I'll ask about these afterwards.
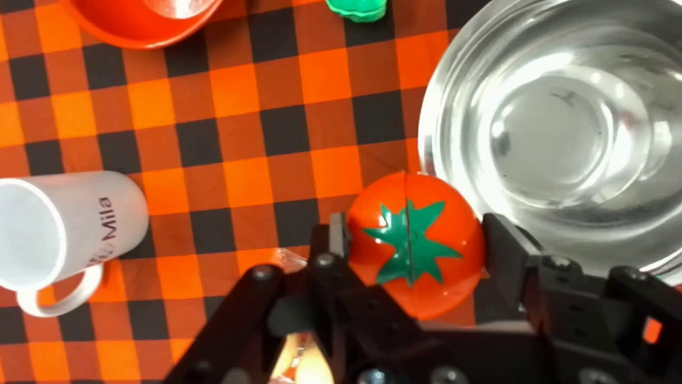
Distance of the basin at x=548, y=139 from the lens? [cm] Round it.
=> 30 cm
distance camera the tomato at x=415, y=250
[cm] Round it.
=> 15 cm
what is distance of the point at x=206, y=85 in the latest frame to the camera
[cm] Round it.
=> 34 cm
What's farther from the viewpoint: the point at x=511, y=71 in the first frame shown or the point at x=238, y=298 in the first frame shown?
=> the point at x=511, y=71 in the first frame shown
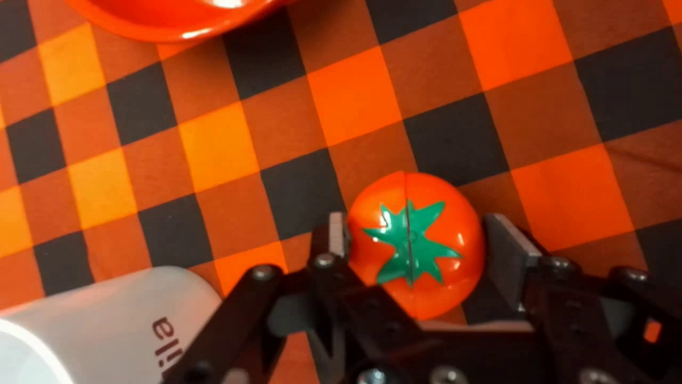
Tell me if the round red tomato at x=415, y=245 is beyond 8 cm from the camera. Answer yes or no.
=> yes
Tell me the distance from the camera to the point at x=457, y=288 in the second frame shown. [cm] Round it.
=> 15 cm
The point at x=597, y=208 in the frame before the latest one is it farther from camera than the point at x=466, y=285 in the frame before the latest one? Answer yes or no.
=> yes
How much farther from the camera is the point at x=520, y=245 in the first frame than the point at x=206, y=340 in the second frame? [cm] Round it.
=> 5 cm
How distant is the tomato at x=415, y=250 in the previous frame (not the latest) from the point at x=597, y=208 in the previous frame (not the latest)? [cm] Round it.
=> 20 cm
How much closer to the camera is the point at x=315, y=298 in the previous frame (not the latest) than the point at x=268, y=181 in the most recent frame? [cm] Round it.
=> 10 cm
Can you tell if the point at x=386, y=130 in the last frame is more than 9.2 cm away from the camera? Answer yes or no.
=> yes
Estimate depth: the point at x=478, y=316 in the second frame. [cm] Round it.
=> 19 cm
